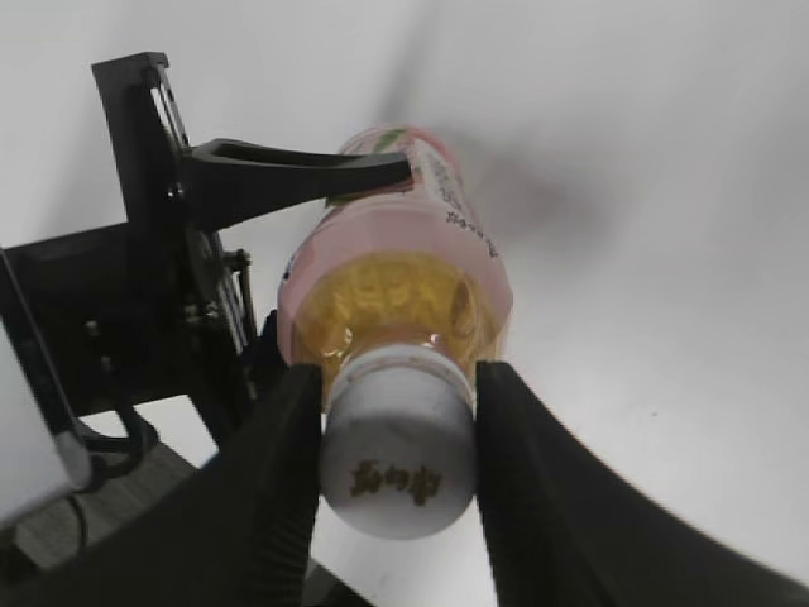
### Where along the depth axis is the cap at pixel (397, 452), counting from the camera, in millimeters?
107mm

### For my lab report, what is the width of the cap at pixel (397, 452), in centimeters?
3cm

